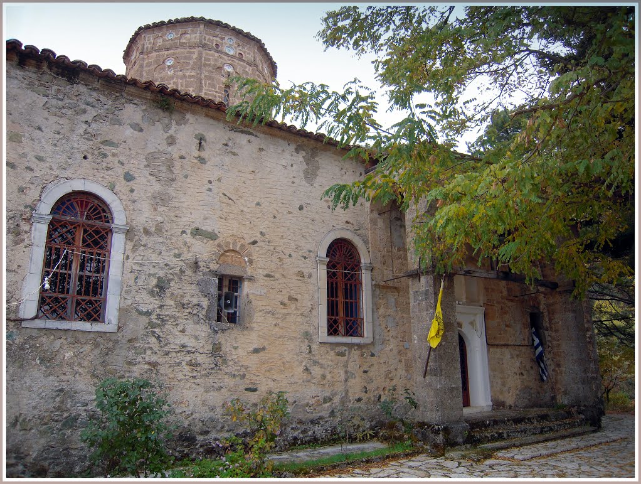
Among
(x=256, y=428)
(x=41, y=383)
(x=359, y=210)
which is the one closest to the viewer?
(x=41, y=383)

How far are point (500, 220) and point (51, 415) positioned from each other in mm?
5653

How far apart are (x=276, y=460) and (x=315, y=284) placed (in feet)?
9.31

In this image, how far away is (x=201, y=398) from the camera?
22.1 ft

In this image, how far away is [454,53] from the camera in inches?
251

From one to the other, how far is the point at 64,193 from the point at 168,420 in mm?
3310

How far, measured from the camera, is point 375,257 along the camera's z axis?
896 cm

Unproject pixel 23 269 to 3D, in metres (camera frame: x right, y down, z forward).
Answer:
(-3.63, 0.34, 5.87)

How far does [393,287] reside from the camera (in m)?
8.95

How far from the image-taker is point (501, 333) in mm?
10695

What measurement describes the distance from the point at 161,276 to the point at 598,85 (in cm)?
590

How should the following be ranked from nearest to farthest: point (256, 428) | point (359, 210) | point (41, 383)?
point (41, 383), point (256, 428), point (359, 210)

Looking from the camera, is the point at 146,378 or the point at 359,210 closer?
the point at 146,378

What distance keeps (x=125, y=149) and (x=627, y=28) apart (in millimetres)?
6181

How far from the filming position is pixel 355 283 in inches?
341

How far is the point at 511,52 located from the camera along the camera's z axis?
5.48 meters

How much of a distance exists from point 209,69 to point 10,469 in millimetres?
8643

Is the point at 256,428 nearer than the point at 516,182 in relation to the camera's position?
No

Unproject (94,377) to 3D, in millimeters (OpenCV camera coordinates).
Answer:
(-2859, 1713, 6070)

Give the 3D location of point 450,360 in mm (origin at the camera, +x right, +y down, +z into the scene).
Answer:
(2052, 1860, 7570)

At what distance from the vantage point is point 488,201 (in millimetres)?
4926

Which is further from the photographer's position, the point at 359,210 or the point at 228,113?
the point at 359,210

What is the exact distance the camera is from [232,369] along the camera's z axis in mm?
7055
